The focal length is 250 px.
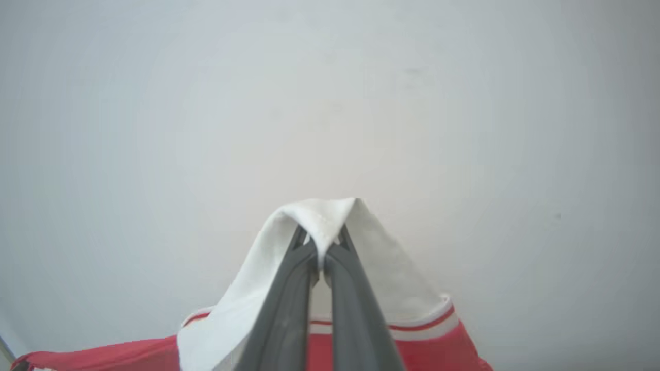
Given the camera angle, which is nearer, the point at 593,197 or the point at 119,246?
the point at 593,197

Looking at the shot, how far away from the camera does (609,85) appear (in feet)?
1.083

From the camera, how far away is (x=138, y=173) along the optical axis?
0.398 meters

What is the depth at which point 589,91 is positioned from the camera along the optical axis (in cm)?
33.6

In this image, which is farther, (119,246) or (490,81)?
(119,246)

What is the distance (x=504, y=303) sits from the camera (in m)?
0.410

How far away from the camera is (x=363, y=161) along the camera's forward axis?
1.261 ft

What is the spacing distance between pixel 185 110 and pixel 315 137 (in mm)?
201

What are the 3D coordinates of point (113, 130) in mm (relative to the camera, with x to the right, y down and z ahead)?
(-345, -85, 394)

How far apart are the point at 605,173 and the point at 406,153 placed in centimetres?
27.9

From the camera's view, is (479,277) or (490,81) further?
(479,277)

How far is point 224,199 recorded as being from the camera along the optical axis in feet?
1.262

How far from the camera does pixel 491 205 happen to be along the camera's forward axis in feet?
1.259

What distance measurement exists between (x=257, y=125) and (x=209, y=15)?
0.573ft

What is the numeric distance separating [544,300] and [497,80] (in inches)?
13.99

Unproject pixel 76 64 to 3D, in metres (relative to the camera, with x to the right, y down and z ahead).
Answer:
(-0.401, -0.189, 0.381)

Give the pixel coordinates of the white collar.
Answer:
[320, 217]

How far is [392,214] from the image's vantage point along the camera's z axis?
416 mm
